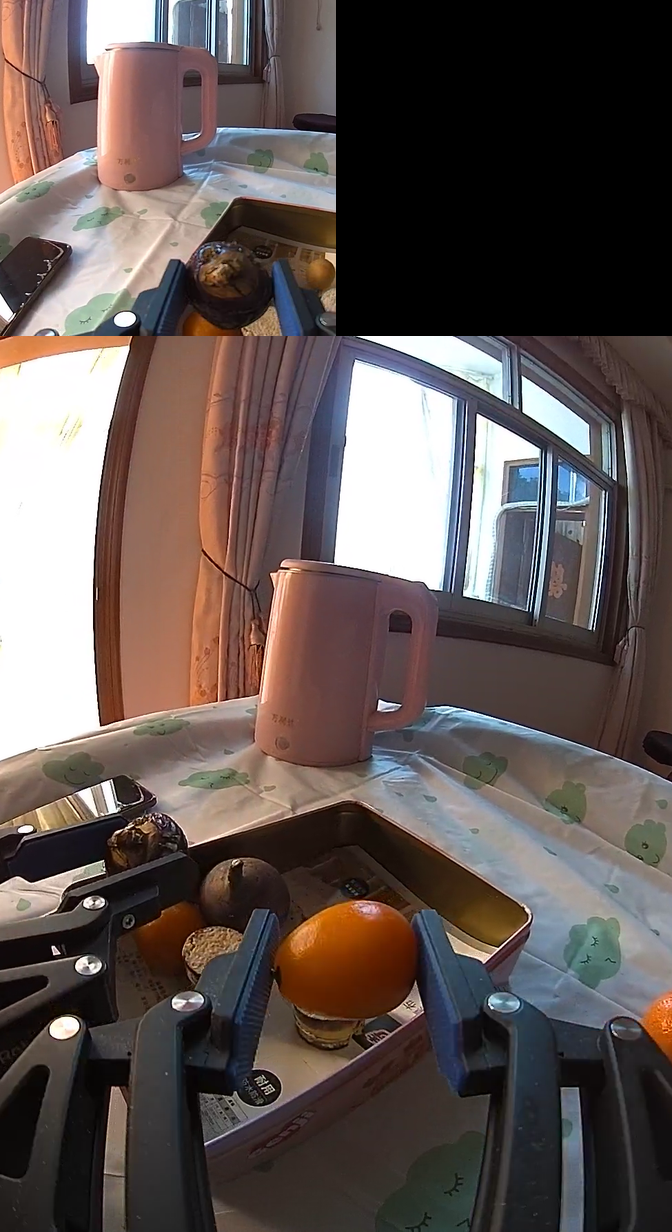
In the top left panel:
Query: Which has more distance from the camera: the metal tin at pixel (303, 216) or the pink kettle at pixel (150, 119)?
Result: The more distant is the pink kettle.
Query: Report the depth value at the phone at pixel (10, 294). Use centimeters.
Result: I'd estimate 20.1 cm.
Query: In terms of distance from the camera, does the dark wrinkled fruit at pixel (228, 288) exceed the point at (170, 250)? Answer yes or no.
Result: no
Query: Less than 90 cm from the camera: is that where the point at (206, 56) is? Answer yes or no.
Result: yes
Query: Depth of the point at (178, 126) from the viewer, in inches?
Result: About 16.7 in from the camera.
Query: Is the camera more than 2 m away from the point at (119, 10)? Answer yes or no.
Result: no
